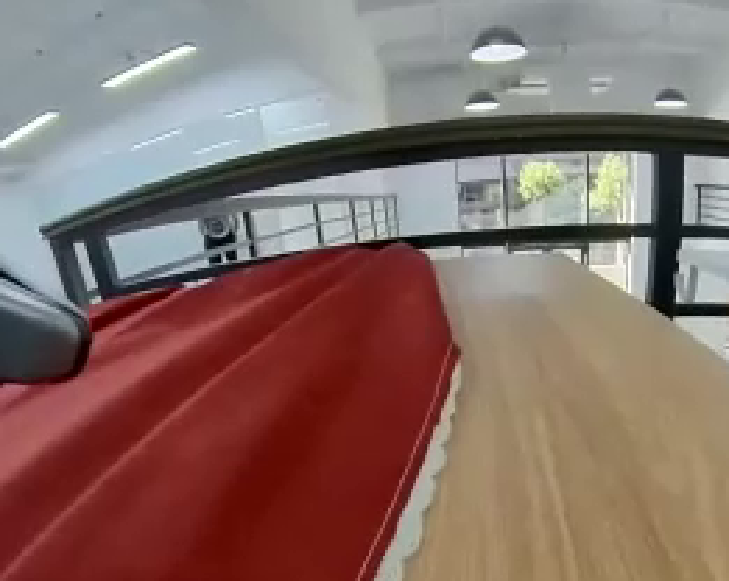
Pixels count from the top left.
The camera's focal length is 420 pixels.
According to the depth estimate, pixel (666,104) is 5.86 m from the camera.
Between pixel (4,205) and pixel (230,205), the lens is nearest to pixel (230,205).
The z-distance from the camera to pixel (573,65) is 6.24 m.
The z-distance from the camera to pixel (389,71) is 7.31 m.
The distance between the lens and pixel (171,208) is 1.03 m.
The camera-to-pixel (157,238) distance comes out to 6.14 m.
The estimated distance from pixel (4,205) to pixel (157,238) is 2.85 m.
